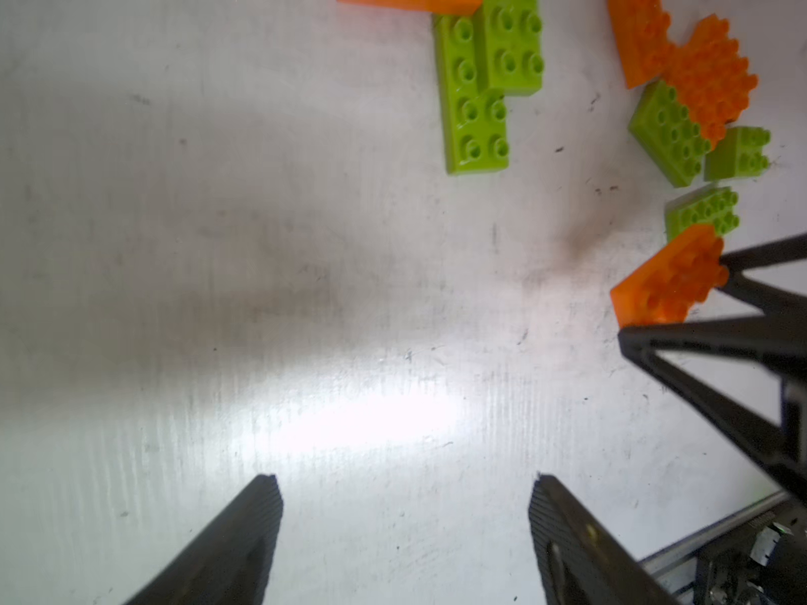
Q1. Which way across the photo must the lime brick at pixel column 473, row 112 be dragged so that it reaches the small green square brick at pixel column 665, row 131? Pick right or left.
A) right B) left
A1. A

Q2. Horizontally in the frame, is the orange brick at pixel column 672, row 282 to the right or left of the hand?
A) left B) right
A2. B

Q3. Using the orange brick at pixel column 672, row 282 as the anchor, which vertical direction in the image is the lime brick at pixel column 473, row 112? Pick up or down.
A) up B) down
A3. A

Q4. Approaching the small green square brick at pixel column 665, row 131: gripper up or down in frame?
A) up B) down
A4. A

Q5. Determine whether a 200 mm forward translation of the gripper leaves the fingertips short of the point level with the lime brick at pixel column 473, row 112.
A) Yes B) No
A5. B

